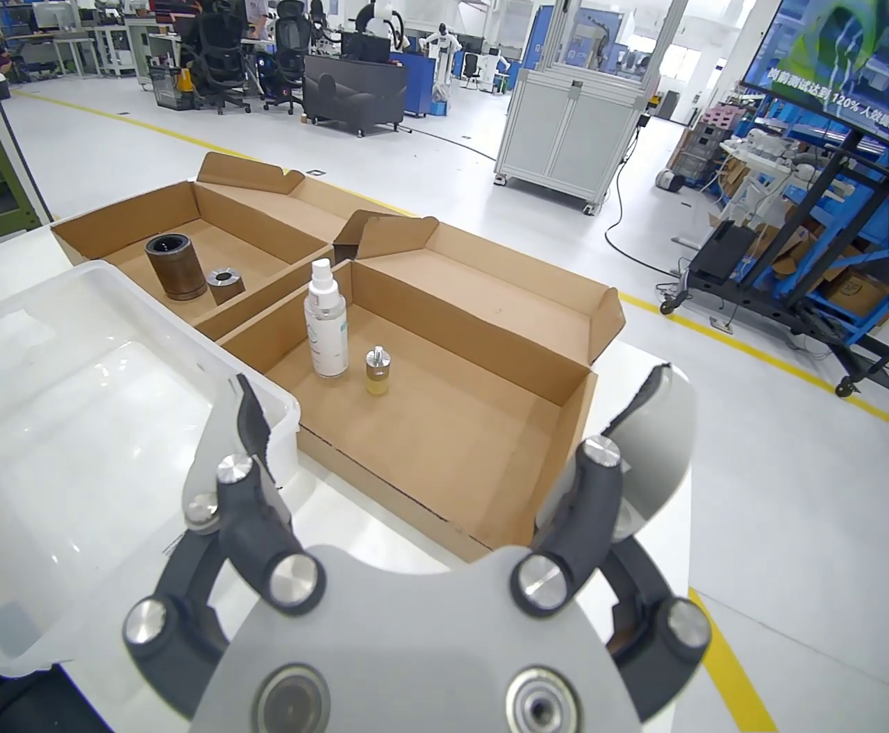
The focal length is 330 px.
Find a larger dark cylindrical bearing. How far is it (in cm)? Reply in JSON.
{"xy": [171, 253], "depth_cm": 38.3}
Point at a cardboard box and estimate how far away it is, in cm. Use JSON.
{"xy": [492, 336], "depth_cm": 38.7}
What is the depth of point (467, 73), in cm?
498.9
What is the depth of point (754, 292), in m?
1.600
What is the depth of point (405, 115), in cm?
364.0
